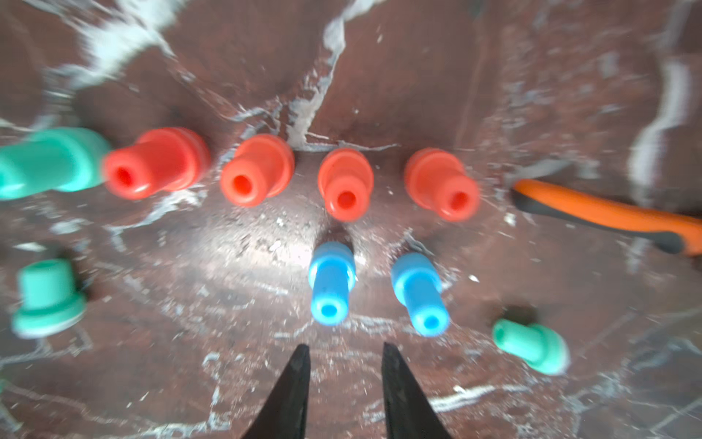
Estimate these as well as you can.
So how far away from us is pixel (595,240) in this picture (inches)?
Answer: It's 5.8 in away.
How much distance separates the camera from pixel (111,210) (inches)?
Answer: It's about 5.3 in away.
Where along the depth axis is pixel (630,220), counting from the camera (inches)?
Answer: 4.7 in or so.
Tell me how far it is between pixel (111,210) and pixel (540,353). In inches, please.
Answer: They're about 10.4 in apart.
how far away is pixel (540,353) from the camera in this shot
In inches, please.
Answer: Estimated at 6.0 in.
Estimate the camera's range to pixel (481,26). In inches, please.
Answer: That's 4.2 in.
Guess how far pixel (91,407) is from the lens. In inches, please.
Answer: Somewhere near 7.8 in.
